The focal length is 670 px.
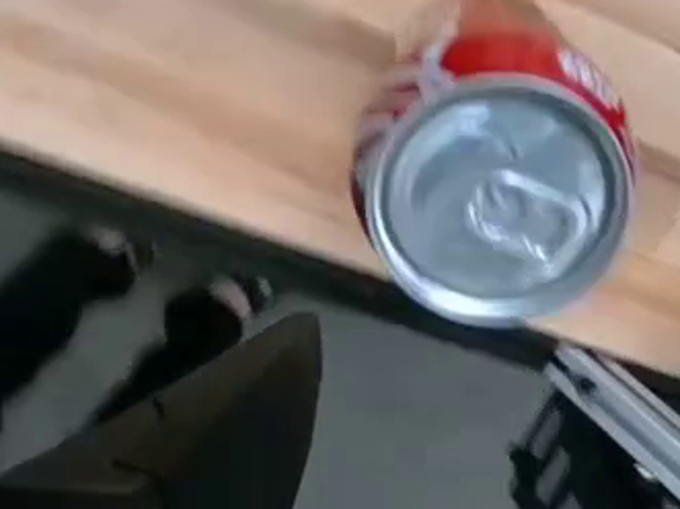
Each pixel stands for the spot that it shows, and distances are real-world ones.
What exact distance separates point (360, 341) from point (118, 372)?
11.1 cm

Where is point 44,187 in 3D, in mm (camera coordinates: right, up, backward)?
(-115, 27, -290)

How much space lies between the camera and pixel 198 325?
30.8 centimetres

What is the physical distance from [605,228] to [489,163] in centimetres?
3.0

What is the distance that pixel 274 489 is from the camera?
0.294 ft

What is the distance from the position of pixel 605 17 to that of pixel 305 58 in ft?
0.36

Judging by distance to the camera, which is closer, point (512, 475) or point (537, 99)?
point (537, 99)

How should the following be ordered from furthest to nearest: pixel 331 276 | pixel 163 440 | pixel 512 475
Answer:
pixel 512 475
pixel 331 276
pixel 163 440

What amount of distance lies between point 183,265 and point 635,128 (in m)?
0.19

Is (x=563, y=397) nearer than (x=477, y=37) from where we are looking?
No

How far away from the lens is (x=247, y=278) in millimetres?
295

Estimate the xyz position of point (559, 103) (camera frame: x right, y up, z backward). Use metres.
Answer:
(0.044, 0.030, -0.127)

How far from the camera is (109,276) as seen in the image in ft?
0.99

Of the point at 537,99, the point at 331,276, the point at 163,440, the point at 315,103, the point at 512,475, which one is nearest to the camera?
the point at 163,440

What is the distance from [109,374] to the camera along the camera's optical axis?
327mm

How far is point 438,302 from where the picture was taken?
14.8 centimetres

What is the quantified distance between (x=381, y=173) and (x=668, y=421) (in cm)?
19.7

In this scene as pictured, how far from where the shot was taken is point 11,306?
317mm

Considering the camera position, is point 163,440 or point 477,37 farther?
point 477,37

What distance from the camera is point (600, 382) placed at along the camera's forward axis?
10.84 inches

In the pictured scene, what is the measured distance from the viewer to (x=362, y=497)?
1.119 feet

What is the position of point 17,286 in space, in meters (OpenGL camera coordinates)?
(-0.133, -0.013, -0.311)

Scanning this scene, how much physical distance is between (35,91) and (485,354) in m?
0.21
